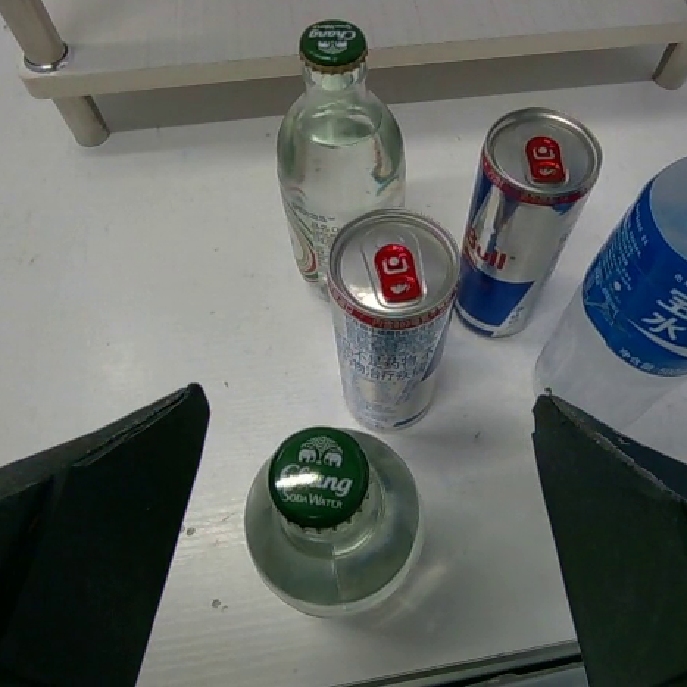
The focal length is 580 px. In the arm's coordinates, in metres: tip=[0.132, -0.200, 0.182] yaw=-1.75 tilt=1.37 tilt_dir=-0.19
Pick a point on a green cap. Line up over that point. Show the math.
Green cap: pixel (319, 470)
Spot straight below the gripper: (363, 459)
Offset right in the image ≈ -0.011 m
Offset up in the image ≈ -0.015 m
Image right, in the arm's axes = (cos(yaw), sin(yaw)) = (cos(-1.75), sin(-1.75)) = (-0.178, -0.984)
Image up, in the arm's axes = (-sin(yaw), cos(yaw)) = (0.984, -0.178)
Move = offset right × image right + offset up × image up = -0.011 × (-0.178, -0.984) + (-0.015) × (0.984, -0.178) = (-0.013, 0.013) m
Goal = tip + move = (0.132, -0.200) + (-0.013, 0.013) = (0.119, -0.187) m
Length of the move = √((-0.013)² + 0.013²) = 0.018 m
Already lined up (within 0.02 m)? 0.018 < 0.02, so yes
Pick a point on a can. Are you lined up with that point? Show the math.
Can: pixel (542, 158)
Spot straight below the gripper: (363, 459)
Offset right in the image ≈ 0.073 m
Offset up in the image ≈ 0.133 m
Image right, in the arm's axes = (cos(yaw), sin(yaw)) = (cos(-1.75), sin(-1.75)) = (-0.178, -0.984)
Image up, in the arm's axes = (-sin(yaw), cos(yaw)) = (0.984, -0.178)
Move = offset right × image right + offset up × image up = 0.073 × (-0.178, -0.984) + 0.133 × (0.984, -0.178) = (0.118, -0.096) m
Goal = tip + move = (0.132, -0.200) + (0.118, -0.096) = (0.250, -0.296) m
Length of the move = √(0.118² + (-0.096)²) = 0.152 m
Lined up (within 0.02 m)? 0.152 ≥ 0.02, so no
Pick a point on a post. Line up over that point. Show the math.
Post: pixel (25, 13)
Spot straight below the gripper: (363, 459)
Offset right in the image ≈ -0.210 m
Offset up in the image ≈ 0.274 m
Image right, in the arm's axes = (cos(yaw), sin(yaw)) = (cos(-1.75), sin(-1.75)) = (-0.178, -0.984)
Image up, in the arm's axes = (-sin(yaw), cos(yaw)) = (0.984, -0.178)
Move = offset right × image right + offset up × image up = -0.210 × (-0.178, -0.984) + 0.274 × (0.984, -0.178) = (0.307, 0.158) m
Goal = tip + move = (0.132, -0.200) + (0.307, 0.158) = (0.439, -0.042) m
Length of the move = √(0.307² + 0.158²) = 0.345 m
Already lined up (within 0.02 m)? 0.345 ≥ 0.02, so no
